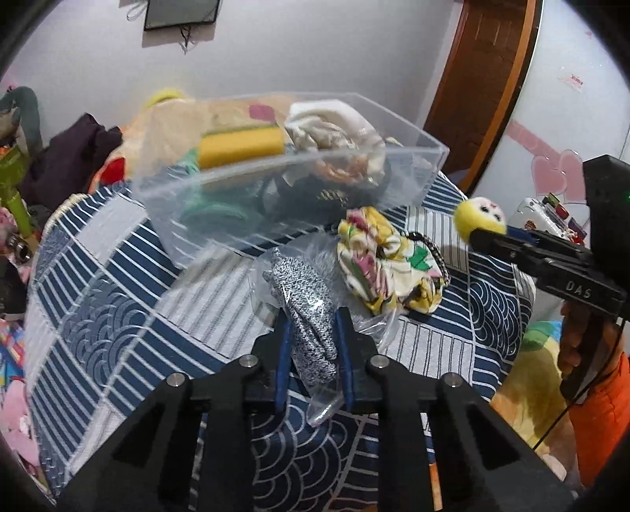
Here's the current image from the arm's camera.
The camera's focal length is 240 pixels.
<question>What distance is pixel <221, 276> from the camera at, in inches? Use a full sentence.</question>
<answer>Along the camera's viewing axis, pixel <221, 276> is 6.2 inches out.</answer>
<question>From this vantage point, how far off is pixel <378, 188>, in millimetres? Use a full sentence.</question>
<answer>In this image, the depth of pixel <378, 188> is roughly 195 millimetres.</answer>
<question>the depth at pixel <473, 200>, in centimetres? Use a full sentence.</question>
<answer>In camera coordinates, pixel <473, 200> has a depth of 16.5 centimetres.</answer>
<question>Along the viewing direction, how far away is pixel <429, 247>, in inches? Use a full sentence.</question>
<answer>Pixel <429, 247> has a depth from the camera of 6.9 inches.</answer>
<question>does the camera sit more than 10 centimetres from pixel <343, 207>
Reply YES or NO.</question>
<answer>YES.</answer>
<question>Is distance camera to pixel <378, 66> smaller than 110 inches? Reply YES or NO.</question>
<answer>YES.</answer>
